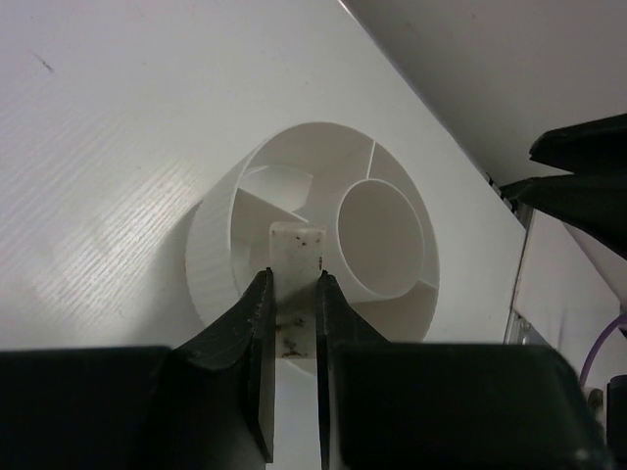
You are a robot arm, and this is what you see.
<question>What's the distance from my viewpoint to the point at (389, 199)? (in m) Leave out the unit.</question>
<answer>0.217</answer>
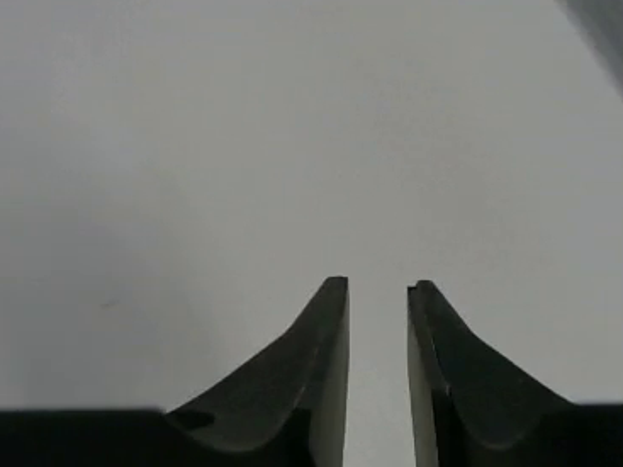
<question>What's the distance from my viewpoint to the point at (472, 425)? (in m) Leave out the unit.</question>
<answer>0.073</answer>
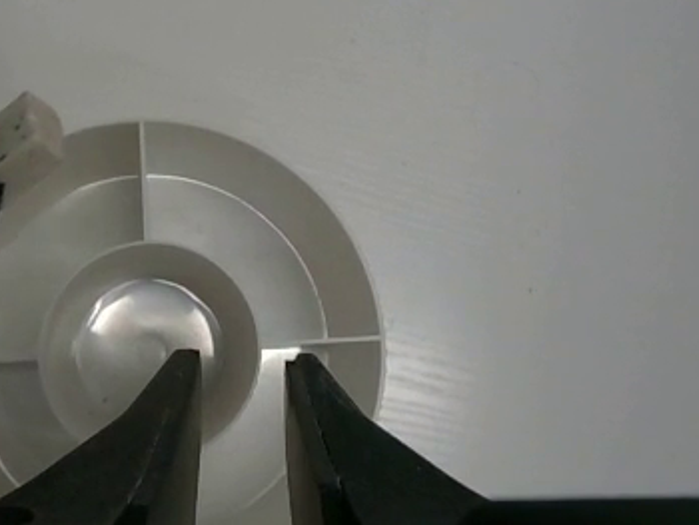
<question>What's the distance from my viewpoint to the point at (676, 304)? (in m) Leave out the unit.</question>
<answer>0.390</answer>
